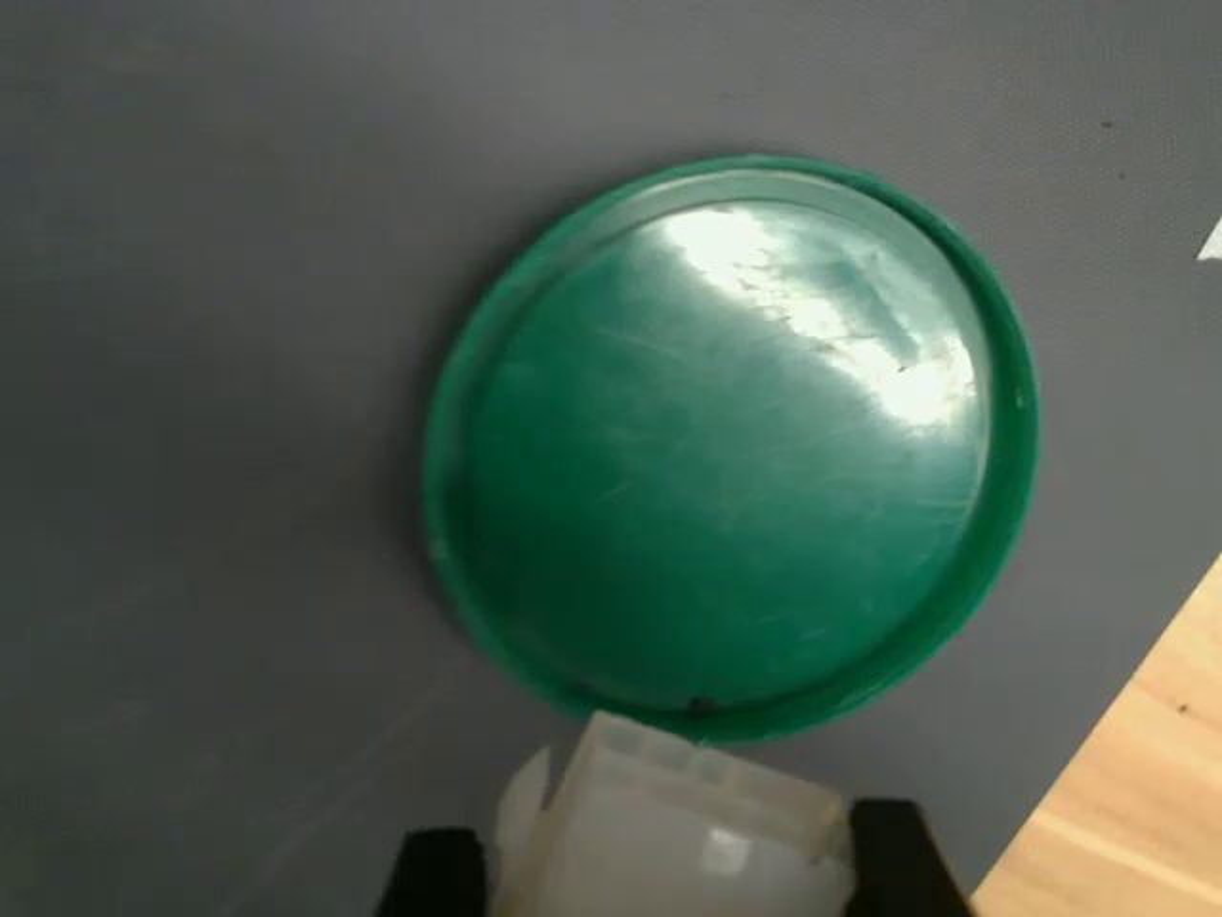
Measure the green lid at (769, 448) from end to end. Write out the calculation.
Real size ≈ 8.9 cm
Edge pixels: (426, 448), (1035, 448)
Size in pixels = 1035 − 426 = 609 px
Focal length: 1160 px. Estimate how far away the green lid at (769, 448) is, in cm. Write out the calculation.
Depth = focal length × real size ÷ size in pixels = 1160 × 8.9 ÷ 609 = 17.0 cm
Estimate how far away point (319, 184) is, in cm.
15.8
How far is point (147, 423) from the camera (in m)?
0.164
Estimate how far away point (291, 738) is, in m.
0.181
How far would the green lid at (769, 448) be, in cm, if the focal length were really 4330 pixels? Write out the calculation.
Depth = focal length × real size ÷ size in pixels = 4330 × 8.9 ÷ 609 = 63.3 cm
